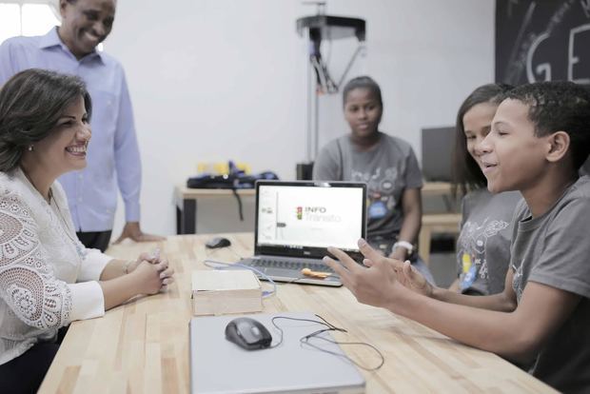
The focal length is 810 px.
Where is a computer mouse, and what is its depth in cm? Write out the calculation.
Location: (248, 334)
Opposite edges: (226, 326), (271, 341)
Apparent size = √((271 - 226)² + (341 - 326)²) = 47 px
Physical size ≈ 10.3 cm
Distance from the camera = focal length × physical size / apparent size = 810 × 10.3 / 47 = 177.5 cm
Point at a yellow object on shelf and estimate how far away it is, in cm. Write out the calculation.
Location: (221, 167)
Opposite edges: (197, 167), (250, 167)
Apparent size = 250 - 197 = 53 px
Physical size ≈ 30.0 cm
Distance from the camera = focal length × physical size / apparent size = 810 × 30.0 / 53 = 458.5 cm
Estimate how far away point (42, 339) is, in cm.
205.4
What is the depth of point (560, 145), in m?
1.887
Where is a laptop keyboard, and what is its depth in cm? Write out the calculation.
Location: (288, 265)
Opposite edges: (248, 262), (333, 270)
Apparent size = √((333 - 248)² + (270 - 262)²) = 85 px
Physical size ≈ 25.7 cm
Distance from the camera = focal length × physical size / apparent size = 810 × 25.7 / 85 = 244.9 cm
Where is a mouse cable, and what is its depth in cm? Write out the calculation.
Location: (329, 340)
Opposite edges: (271, 319), (384, 362)
Apparent size = √((384 - 271)² + (362 - 319)²) = 121 px
Physical size ≈ 26.7 cm
Distance from the camera = focal length × physical size / apparent size = 810 × 26.7 / 121 = 178.7 cm
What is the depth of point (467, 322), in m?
1.797
